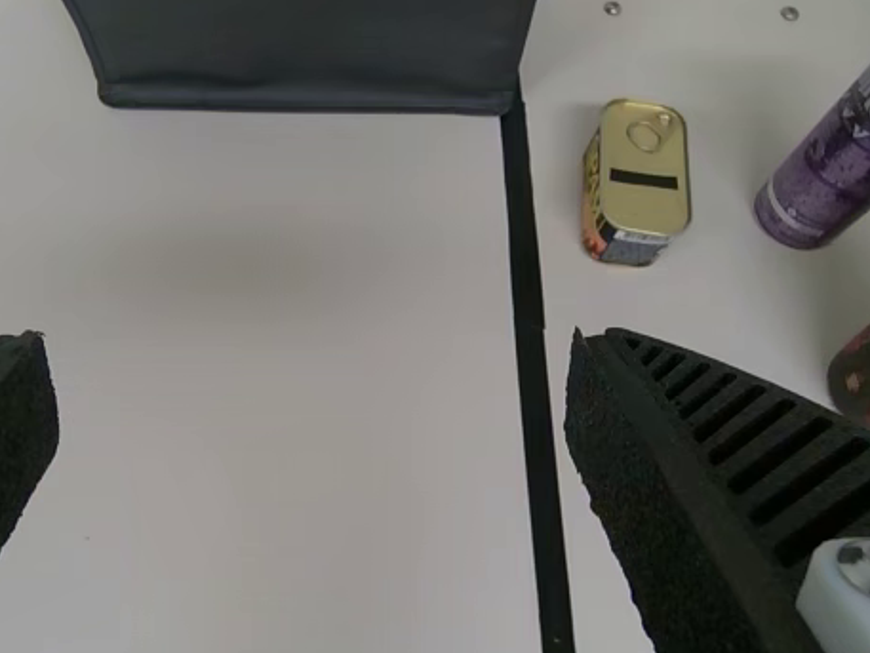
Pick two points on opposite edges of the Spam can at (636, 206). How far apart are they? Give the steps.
True size ≈ 10.9 cm
Endpoints: (636, 101), (636, 265)
Size in pixels = 265 - 101 = 164 px
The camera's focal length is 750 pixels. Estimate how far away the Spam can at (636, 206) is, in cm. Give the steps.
Distance = focal length · true size / size in pixels = 750 · 10.9 / 164 = 49.8 cm
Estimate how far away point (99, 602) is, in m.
0.398
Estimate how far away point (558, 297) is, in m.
0.479
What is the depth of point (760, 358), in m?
0.465
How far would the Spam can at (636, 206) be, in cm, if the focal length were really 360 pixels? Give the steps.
Distance = focal length · true size / size in pixels = 360 · 10.9 / 164 = 23.9 cm
